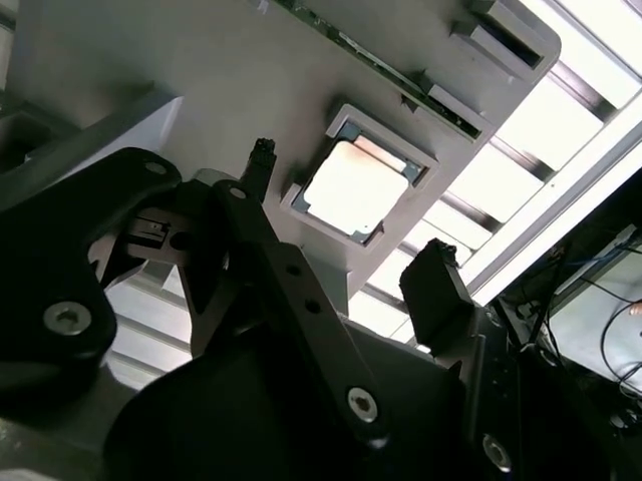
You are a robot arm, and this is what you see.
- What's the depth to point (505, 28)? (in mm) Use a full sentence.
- From the lens, point (505, 28) is about 154 mm away.
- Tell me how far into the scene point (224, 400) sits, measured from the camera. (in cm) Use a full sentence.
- The distance from the camera to point (224, 400) is 6.2 cm.
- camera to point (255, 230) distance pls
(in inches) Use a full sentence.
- Along the camera's viewing axis, point (255, 230) is 3.8 in out.
